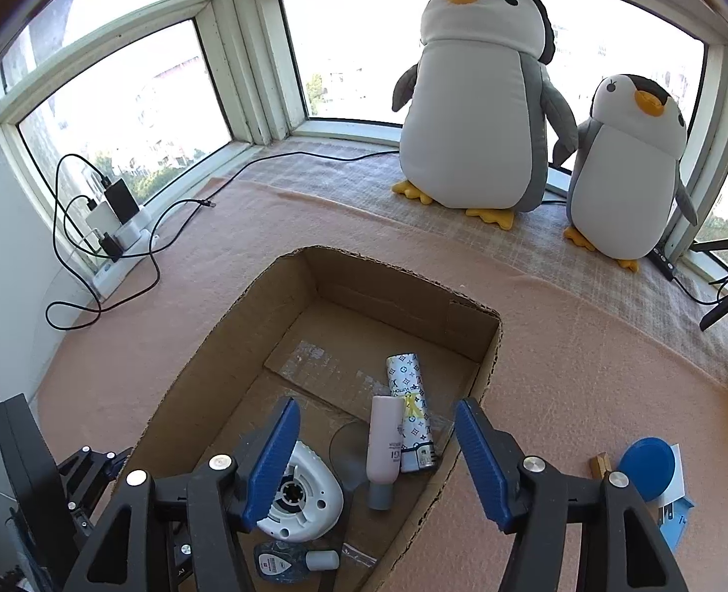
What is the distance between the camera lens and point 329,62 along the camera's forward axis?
1.402ft

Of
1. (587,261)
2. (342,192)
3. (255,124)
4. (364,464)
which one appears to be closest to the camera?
(364,464)

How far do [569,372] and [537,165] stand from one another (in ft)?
0.68

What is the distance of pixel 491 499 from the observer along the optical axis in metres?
0.06

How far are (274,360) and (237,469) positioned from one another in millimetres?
172

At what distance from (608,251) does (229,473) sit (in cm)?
37.3

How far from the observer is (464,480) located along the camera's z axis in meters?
0.17

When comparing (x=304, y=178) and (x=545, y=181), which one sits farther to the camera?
(x=304, y=178)

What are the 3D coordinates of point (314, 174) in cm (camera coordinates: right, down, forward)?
(-7.5, -18.3, 43.3)

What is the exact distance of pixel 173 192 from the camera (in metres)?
0.46

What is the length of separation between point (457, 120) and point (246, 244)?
272 mm

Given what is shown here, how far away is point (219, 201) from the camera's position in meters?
0.43

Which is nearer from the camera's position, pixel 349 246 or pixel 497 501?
pixel 497 501

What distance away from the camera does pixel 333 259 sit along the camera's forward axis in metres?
0.23

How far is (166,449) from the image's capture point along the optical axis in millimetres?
166

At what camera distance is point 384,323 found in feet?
0.81

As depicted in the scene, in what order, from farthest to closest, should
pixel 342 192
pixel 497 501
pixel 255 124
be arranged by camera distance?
1. pixel 255 124
2. pixel 342 192
3. pixel 497 501

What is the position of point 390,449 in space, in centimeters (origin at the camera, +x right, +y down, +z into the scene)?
(1.5, 8.8, 16.2)

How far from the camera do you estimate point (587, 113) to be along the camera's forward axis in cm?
23.9

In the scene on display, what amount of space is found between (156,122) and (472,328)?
1.927ft

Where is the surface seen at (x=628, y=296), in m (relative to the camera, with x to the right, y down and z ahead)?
(0.277, -0.007, 0.235)

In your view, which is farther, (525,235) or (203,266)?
(203,266)

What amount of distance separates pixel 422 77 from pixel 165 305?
0.38 meters
